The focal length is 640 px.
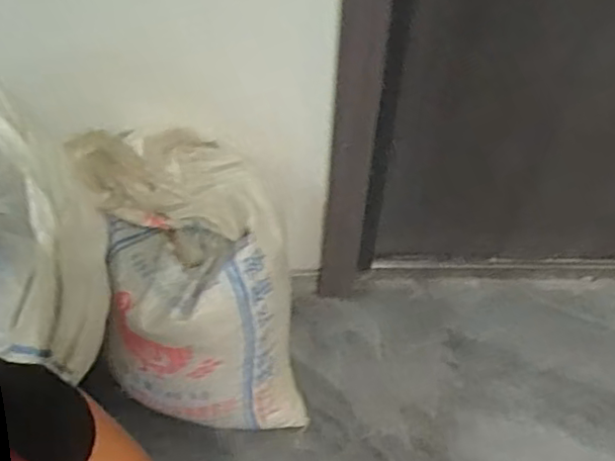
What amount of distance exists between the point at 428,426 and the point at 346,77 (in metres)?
0.795

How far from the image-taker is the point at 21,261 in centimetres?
80.5

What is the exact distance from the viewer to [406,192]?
5.355ft

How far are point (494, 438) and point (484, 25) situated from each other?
88.1 centimetres

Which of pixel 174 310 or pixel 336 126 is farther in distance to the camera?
pixel 336 126

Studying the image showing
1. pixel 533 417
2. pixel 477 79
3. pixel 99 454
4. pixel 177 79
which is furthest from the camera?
pixel 533 417

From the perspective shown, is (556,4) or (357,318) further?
(357,318)

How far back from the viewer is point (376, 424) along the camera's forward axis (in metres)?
1.463

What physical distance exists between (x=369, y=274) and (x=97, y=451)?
1333 millimetres

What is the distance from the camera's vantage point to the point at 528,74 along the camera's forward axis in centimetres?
134.2

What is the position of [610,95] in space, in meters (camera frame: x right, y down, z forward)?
(0.659, -0.294, 1.398)

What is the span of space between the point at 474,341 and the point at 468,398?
0.530 feet

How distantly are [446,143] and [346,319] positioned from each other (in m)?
0.502

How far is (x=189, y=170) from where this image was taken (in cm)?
124.9

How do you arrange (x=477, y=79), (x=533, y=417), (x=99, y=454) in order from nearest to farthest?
(x=99, y=454)
(x=477, y=79)
(x=533, y=417)

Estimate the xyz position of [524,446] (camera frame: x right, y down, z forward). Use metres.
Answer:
(0.481, 0.479, 1.424)

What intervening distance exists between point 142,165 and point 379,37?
1.645 feet

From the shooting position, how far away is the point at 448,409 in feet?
4.848

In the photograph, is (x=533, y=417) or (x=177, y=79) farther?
(x=533, y=417)

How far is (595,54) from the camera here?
131.3cm

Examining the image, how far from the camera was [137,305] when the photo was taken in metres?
1.171

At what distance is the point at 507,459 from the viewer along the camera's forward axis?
4.604ft

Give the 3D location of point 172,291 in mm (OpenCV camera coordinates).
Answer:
(-245, 111, 1164)
